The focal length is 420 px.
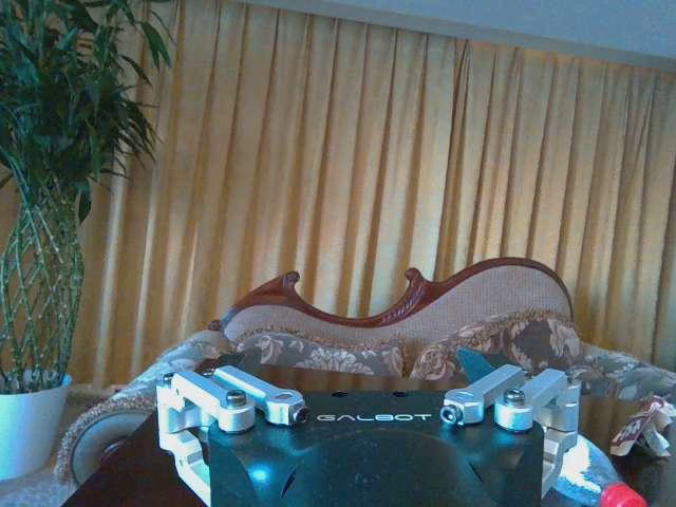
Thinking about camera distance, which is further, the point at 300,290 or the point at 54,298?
the point at 300,290

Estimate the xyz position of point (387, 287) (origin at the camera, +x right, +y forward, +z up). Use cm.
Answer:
(28.5, 249.0, -18.1)

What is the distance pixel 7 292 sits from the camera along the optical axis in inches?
64.39

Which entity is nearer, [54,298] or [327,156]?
[54,298]

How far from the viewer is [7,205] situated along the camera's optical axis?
7.473 feet

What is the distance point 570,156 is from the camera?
2584mm

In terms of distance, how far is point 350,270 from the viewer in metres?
2.47

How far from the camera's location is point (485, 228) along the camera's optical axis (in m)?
2.57

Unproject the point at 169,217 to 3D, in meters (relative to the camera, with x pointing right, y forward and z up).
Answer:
(-0.978, 2.384, 0.233)

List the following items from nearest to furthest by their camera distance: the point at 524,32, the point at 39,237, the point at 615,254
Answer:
the point at 39,237, the point at 524,32, the point at 615,254

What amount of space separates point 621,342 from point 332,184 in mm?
2109

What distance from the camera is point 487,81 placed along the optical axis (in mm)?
2525

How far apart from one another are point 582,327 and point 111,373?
2.85 m

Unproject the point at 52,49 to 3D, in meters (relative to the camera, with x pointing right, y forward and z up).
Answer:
(-1.080, 1.551, 0.784)

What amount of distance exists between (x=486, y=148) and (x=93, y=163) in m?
2.11

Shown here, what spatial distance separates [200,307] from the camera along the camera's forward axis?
2427 millimetres

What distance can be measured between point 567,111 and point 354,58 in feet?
4.50

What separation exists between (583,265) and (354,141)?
1653 millimetres

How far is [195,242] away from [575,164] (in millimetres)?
2372

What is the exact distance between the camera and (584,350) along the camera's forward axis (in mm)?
1772

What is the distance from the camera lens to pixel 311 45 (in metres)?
2.41

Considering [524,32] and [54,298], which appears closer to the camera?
[54,298]

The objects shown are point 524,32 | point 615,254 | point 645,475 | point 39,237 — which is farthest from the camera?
point 615,254
